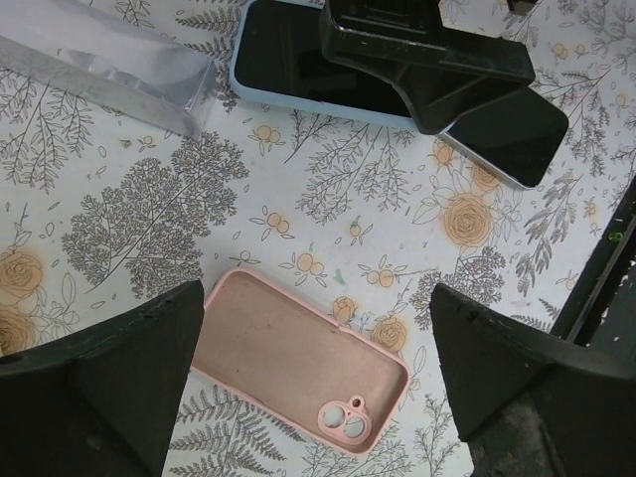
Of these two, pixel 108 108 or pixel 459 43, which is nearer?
pixel 459 43

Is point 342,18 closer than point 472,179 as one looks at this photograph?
Yes

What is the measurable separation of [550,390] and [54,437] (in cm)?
9.0

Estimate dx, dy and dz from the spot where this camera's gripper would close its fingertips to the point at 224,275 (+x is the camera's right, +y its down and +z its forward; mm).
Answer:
(-61, 3, 106)

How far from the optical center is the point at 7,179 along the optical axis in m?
0.242

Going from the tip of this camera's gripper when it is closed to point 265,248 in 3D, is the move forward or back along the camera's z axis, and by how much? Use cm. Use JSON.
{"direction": "forward", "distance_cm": 12.0}

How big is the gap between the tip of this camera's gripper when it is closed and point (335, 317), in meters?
0.134

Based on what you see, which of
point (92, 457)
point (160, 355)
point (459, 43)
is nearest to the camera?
point (92, 457)

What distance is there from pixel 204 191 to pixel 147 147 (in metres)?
0.047

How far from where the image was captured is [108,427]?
83 mm

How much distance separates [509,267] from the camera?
0.986 ft

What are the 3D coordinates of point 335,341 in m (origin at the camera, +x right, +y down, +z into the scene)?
(0.011, 0.070, 0.273)

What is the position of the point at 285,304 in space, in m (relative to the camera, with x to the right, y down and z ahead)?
(-0.023, 0.043, 0.268)

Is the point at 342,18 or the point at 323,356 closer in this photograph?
the point at 342,18

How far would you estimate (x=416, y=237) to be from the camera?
0.288m

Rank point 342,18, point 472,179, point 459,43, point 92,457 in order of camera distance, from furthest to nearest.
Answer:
point 472,179, point 459,43, point 342,18, point 92,457

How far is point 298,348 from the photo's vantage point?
0.882 feet

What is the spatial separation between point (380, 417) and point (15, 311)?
0.252 m

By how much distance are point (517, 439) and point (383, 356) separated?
200 mm

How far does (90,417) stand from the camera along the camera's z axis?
77 millimetres

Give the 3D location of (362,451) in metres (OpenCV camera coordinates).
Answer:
(0.030, 0.146, 0.269)

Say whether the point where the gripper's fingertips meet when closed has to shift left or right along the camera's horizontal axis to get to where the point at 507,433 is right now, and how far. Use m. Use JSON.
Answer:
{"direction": "right", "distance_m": 0.045}

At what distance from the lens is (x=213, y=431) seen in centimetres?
26.2

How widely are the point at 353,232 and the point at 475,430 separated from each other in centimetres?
18.5

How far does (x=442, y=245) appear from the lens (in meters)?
0.291

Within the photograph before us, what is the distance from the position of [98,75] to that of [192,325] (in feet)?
0.520

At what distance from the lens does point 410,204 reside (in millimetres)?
287
